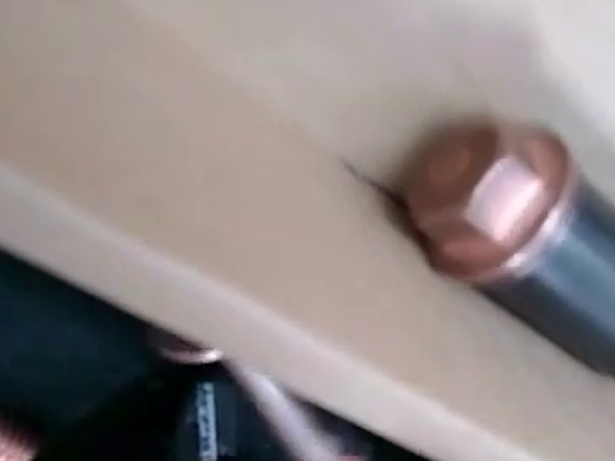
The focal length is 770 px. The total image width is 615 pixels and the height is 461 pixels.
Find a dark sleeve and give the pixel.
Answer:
(556, 269)

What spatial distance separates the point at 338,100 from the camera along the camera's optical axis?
0.282ft

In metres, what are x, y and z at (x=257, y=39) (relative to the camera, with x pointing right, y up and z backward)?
(-0.005, 0.020, -0.083)

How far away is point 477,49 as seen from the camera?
0.082 m

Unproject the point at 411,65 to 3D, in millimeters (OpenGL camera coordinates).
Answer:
(11, 18, -83)

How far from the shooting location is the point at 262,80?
8.5 cm

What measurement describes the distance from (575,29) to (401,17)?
18 millimetres

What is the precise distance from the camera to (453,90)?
3.31 inches

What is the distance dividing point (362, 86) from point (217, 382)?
5.1 centimetres

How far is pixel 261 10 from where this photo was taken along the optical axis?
3.18 inches

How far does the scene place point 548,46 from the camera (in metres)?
0.081

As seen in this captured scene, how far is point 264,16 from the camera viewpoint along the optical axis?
0.081 meters

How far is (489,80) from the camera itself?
0.083m
